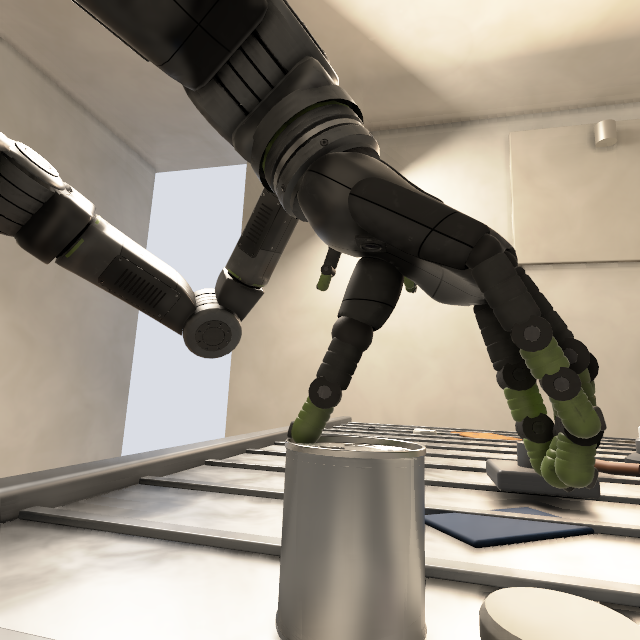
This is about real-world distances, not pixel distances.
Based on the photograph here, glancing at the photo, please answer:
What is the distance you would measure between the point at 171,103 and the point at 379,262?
312.1 cm

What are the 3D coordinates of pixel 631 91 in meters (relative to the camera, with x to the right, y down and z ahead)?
(1.867, -1.369, 2.530)

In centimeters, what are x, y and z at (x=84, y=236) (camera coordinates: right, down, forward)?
(-31.4, -11.1, 56.2)

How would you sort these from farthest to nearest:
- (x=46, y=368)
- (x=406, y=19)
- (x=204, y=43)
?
(x=46, y=368)
(x=406, y=19)
(x=204, y=43)

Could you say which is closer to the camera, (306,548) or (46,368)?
(306,548)

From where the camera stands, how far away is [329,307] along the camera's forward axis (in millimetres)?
2850

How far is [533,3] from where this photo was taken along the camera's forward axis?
200.3cm

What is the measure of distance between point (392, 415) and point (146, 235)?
2485 millimetres

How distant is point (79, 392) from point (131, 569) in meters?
3.037

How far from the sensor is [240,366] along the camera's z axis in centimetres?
292.7

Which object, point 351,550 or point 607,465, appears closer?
point 351,550

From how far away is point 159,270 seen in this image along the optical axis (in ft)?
2.065

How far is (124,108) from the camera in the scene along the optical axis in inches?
113.54

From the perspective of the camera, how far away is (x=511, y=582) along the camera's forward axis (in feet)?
0.782

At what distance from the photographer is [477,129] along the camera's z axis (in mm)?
2829

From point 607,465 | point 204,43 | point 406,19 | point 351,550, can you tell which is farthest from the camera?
point 406,19

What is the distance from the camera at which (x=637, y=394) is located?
2.330 meters

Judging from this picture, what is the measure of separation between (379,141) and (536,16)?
1141 mm

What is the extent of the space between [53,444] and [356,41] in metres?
2.971

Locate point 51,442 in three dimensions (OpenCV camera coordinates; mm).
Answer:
(-1680, 766, 2641)

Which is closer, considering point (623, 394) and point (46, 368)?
point (623, 394)

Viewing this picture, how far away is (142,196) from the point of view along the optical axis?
349.4 centimetres

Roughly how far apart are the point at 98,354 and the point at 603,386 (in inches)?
127.87
